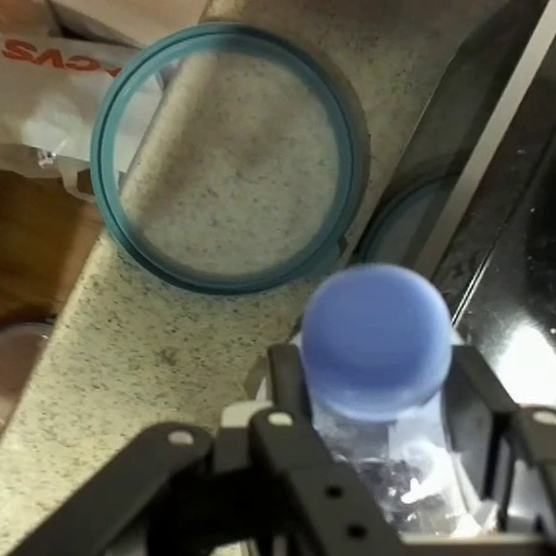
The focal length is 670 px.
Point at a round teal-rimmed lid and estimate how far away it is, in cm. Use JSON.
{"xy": [229, 200], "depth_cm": 66.7}
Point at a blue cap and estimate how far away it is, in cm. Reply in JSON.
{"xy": [376, 324], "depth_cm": 15.0}
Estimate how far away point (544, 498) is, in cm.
10.1
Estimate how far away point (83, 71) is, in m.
1.23
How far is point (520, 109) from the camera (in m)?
0.40
